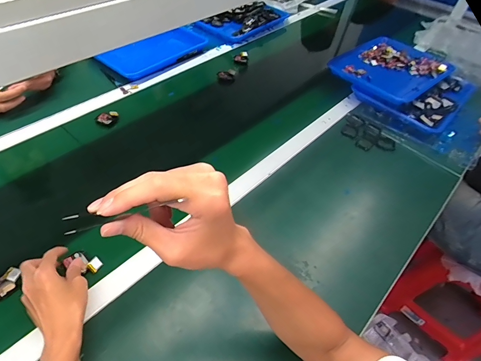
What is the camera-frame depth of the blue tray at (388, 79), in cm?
96.3
